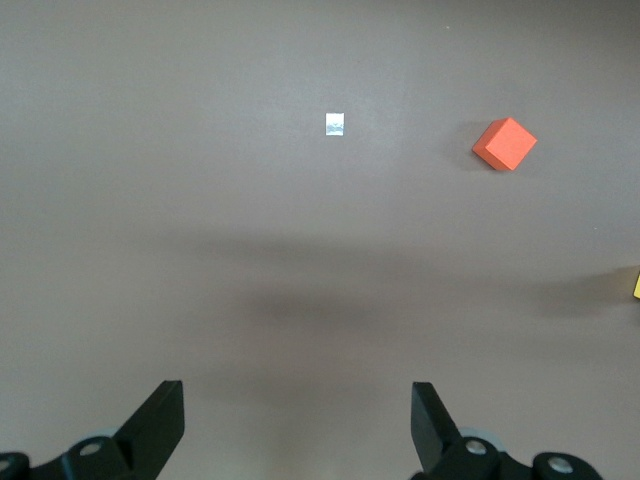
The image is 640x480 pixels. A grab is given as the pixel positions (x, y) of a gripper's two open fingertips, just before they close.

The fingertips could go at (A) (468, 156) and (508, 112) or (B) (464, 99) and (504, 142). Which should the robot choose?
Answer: A

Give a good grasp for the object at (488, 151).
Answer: [[485, 176], [527, 124]]

